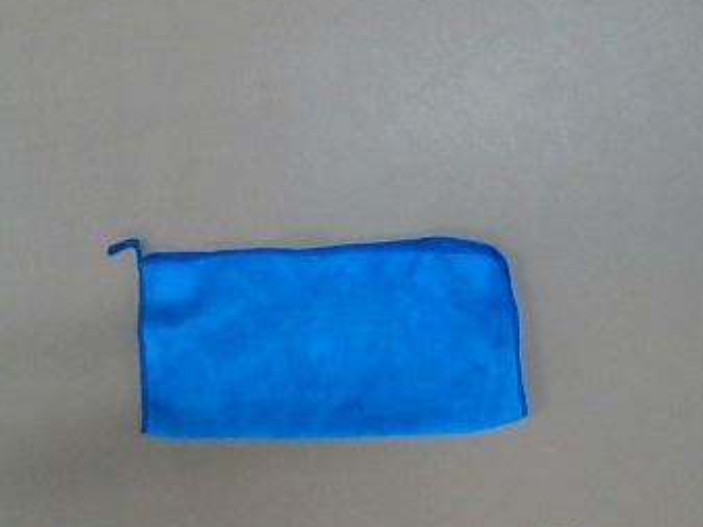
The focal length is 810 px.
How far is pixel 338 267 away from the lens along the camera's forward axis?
615 mm

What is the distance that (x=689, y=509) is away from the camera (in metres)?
0.626

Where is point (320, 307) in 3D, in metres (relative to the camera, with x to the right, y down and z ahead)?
(-0.024, 0.033, 0.618)

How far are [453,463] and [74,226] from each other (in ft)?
1.140

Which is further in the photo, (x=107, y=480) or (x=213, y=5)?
(x=107, y=480)

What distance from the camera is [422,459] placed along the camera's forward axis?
631 mm

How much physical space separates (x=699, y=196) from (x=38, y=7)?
51.9 cm

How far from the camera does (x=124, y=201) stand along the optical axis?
621 mm

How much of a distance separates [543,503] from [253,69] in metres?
0.402

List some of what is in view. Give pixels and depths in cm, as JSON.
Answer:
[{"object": "towel", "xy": [328, 342], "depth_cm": 62.0}]

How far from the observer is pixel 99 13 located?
606mm

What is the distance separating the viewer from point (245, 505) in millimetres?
639

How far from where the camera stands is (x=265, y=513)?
25.18 inches

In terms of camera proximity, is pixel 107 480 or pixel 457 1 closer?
pixel 457 1

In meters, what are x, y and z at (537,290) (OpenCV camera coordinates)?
(0.141, 0.021, 0.616)

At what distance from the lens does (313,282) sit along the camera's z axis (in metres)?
0.617

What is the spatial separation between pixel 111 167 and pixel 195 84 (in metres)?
0.091
